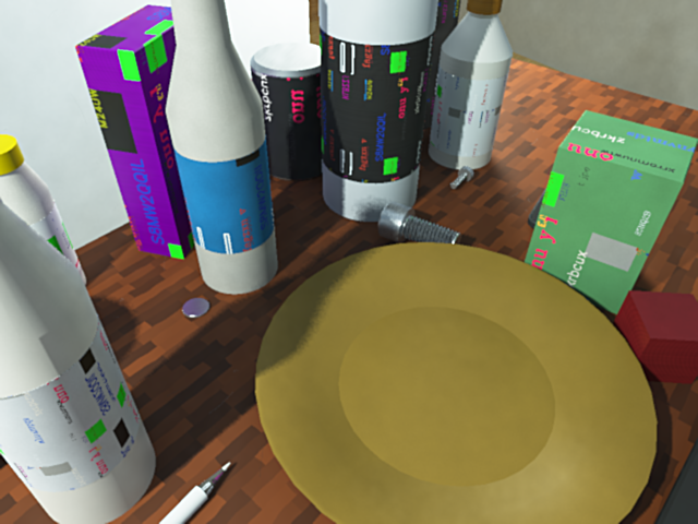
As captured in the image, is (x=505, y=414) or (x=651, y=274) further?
(x=651, y=274)

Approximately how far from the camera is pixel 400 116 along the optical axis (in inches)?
16.76

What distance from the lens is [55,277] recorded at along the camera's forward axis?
0.209 metres

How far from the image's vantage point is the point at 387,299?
0.404 meters

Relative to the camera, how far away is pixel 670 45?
242.6cm

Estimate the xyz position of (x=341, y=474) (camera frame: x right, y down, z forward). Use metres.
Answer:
(-0.004, 0.114, 0.296)

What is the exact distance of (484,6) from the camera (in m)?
0.469

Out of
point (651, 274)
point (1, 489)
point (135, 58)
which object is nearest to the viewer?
point (1, 489)

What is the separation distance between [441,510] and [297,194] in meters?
0.316

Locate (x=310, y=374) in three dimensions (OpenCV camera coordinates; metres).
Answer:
(-0.025, 0.072, 0.349)

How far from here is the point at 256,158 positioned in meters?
0.356

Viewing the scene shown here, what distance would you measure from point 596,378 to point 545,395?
0.109ft

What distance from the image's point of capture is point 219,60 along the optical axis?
31.5 centimetres

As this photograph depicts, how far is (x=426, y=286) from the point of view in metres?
0.412

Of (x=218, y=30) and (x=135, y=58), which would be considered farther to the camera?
(x=135, y=58)

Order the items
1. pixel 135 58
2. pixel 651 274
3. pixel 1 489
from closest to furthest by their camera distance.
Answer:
pixel 1 489 < pixel 135 58 < pixel 651 274

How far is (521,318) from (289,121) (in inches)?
10.24

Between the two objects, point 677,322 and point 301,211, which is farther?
point 301,211

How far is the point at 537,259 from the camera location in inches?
16.43

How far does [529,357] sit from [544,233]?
0.093 metres

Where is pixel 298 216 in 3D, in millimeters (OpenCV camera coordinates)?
(-45, -41, 492)

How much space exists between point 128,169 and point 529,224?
0.332 meters

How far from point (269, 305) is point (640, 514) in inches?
10.43
